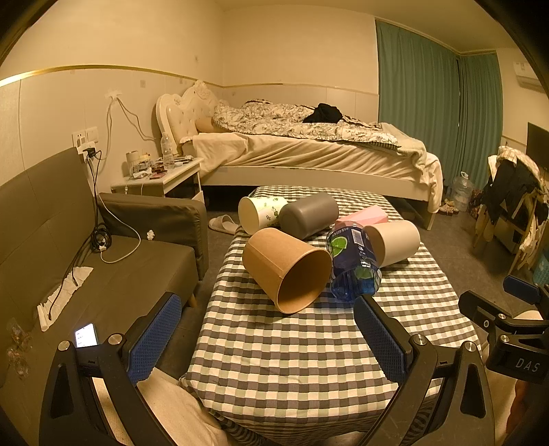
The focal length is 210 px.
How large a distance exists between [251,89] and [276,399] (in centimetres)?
298.5

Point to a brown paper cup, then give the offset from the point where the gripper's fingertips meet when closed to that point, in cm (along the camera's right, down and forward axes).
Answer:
(284,270), offset (1.8, 0.1, 7.8)

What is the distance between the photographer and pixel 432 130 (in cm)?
211.5

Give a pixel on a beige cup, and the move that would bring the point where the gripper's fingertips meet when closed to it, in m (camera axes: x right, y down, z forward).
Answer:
(393, 242), offset (0.191, -0.024, 0.148)

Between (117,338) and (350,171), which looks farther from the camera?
(350,171)

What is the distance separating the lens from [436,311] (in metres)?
0.220

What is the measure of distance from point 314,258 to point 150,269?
0.562 meters

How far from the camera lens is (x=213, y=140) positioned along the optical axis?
1305 millimetres

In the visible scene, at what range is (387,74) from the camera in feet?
6.214

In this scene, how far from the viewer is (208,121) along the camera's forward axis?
5.031 feet

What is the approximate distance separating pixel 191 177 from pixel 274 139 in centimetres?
59.2

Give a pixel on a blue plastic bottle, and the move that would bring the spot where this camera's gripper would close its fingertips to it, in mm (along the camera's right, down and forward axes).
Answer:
(353, 260), offset (103, -4, 106)

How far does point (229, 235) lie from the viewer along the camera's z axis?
52.02 inches

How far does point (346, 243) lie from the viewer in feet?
0.860

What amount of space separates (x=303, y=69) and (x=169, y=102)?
1.864 metres

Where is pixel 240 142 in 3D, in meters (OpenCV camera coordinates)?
(-0.177, -0.613, 1.297)

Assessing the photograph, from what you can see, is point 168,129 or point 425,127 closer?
point 168,129

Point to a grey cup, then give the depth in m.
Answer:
(308, 214), 0.353 m

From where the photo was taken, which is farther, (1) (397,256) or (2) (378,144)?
(2) (378,144)

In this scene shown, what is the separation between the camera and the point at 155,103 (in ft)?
3.727

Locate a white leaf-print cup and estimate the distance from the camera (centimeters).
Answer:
(260,214), 36.2 centimeters

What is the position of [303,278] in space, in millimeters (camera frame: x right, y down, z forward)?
(49, 57, 274)

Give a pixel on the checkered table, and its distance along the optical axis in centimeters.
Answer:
(292, 349), 20.4 centimeters
